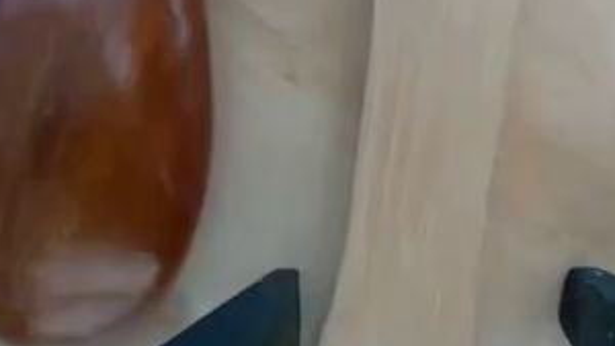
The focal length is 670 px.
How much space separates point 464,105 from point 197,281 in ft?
0.161

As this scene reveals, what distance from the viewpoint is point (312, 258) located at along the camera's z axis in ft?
0.338

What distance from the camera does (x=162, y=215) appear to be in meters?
0.100

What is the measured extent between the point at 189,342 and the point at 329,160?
34mm

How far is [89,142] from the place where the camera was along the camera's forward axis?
97mm

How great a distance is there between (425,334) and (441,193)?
2.3cm

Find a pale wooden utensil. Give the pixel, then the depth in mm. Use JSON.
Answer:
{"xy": [433, 132], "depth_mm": 95}

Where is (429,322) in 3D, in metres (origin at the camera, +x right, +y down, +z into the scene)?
(0.019, 0.023, 0.102)

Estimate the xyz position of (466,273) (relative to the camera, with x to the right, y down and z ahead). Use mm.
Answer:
(24, 15, 100)

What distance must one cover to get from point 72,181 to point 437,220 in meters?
0.052

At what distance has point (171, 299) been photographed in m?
0.107

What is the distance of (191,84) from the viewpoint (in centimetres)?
9.6

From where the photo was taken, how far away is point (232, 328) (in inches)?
3.22

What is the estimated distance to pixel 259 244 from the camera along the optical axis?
0.342ft

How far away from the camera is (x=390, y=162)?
0.097 meters
